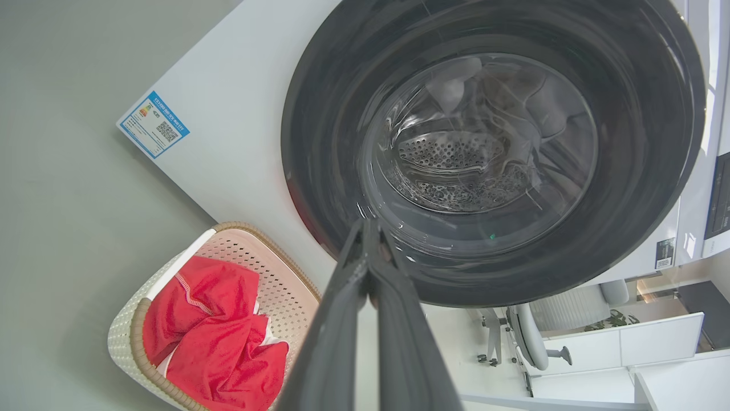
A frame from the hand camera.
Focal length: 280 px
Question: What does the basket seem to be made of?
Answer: It seems to be made of plastic.

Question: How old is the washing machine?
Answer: The photo doesn't show how old the washing machine is.

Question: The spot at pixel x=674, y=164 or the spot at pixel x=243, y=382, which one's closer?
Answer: the spot at pixel x=674, y=164

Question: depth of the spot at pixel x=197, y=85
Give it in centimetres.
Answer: Around 37.0 cm.

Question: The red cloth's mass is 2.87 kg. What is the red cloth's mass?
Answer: 2.87 kg

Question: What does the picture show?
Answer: A dark gripper points toward the round door of a white front-loading washing machine, with a basket holding red and white cloth beside it and an office chair in the background.

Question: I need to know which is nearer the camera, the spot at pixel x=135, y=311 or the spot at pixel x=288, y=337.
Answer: The spot at pixel x=135, y=311 is closer.

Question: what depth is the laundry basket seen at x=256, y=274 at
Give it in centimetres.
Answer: The depth is 47.1 cm.

